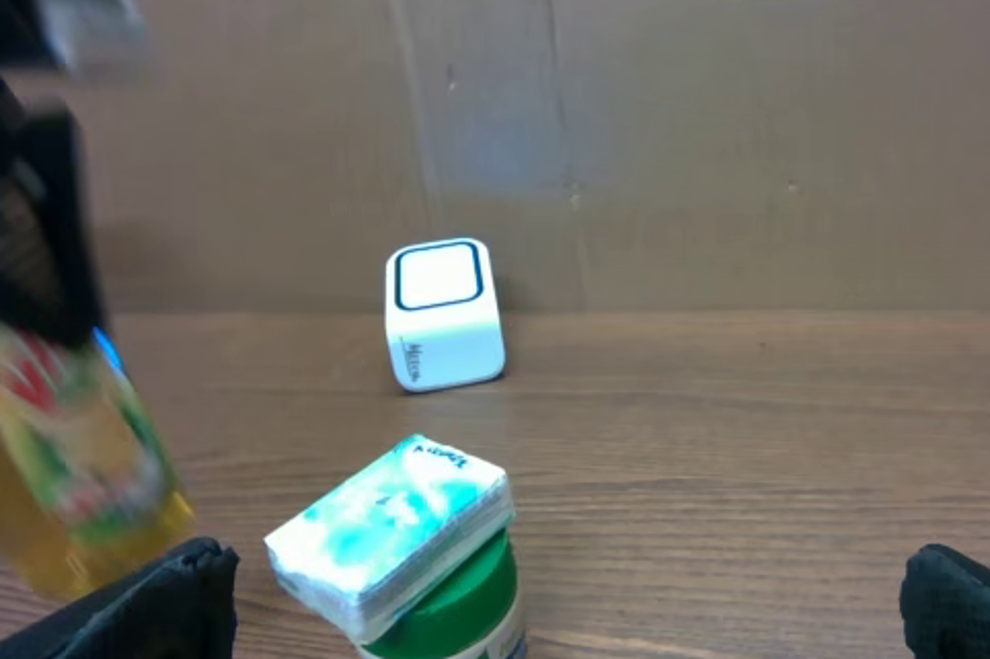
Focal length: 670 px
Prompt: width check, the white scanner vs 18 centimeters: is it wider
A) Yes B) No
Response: B) No

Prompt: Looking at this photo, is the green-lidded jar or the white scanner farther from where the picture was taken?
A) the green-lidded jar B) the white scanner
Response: B) the white scanner

